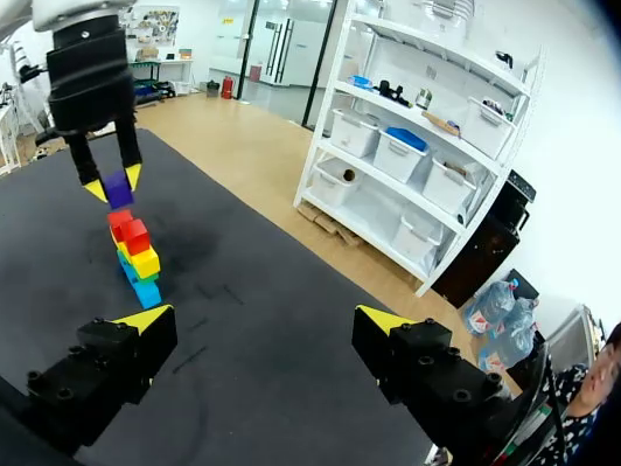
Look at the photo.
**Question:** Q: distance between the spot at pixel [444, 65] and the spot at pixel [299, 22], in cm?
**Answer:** 255.4

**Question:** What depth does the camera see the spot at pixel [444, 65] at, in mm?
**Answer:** 1183

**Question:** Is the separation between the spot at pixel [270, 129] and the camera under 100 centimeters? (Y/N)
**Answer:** N

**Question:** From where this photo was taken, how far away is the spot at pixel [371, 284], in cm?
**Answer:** 145.7

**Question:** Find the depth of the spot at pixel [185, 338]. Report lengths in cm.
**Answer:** 28.2

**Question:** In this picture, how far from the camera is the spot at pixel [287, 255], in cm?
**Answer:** 46.2

